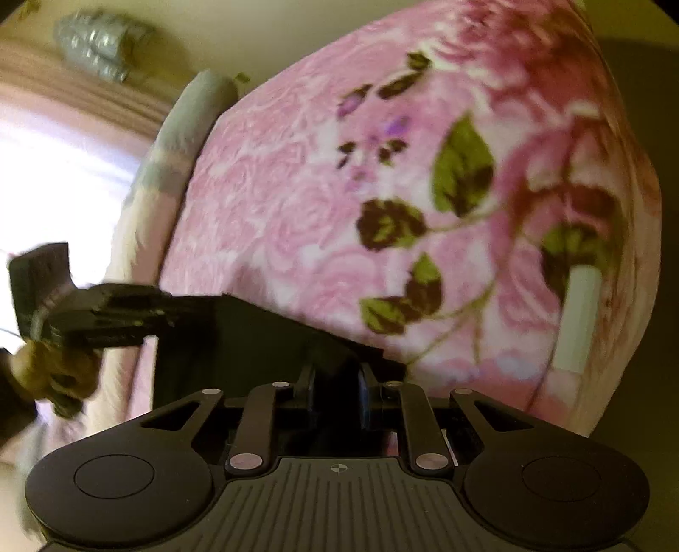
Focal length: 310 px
Please give distance of the pink rose-pattern blanket at 296,212 from the spot at 340,218. Give it in centimetres. Answer: 6.6 centimeters.
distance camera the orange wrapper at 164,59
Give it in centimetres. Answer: Not in view.
